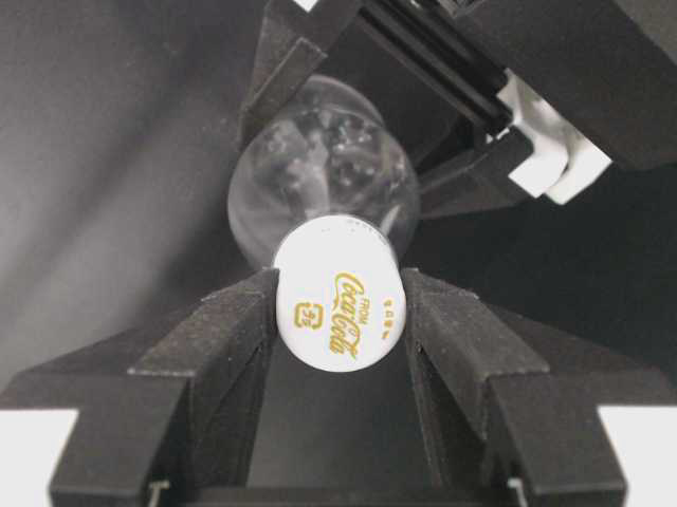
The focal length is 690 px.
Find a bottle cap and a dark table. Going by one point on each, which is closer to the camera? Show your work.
Bottle cap: pixel (341, 293), depth ≈ 15.5 cm
Dark table: pixel (96, 158), depth ≈ 34.2 cm
Compare the depths: 15.5 < 34.2
Answer: bottle cap
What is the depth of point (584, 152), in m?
0.249
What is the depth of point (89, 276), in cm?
36.4
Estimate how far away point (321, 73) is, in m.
0.333
